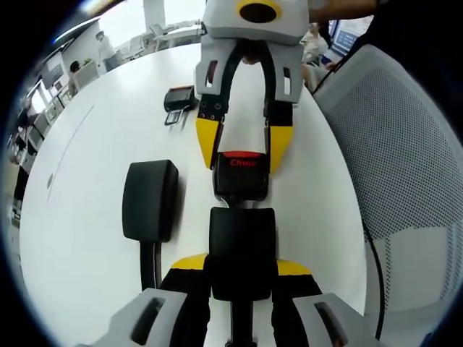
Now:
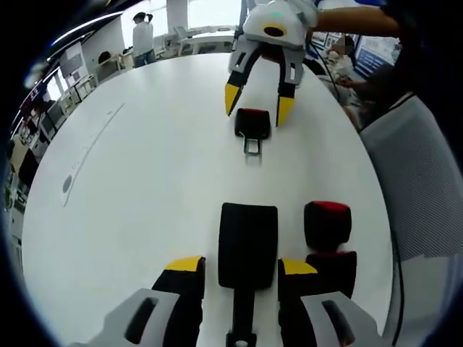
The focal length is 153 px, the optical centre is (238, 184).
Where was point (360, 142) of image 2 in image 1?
[313, 102]
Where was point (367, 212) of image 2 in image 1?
[315, 169]
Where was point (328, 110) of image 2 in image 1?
hidden
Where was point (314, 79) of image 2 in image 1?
hidden
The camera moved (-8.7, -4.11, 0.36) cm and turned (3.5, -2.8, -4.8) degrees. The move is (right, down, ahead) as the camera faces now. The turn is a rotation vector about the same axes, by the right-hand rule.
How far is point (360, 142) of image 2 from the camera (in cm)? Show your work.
Match in image 1: (313, 102)
Lens distortion: too large to triangulate
Depth by eye ≈ 23.5 cm
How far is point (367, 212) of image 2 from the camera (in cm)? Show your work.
Match in image 1: (315, 169)
Lens distortion: too large to triangulate
Depth by eye ≈ 16.6 cm
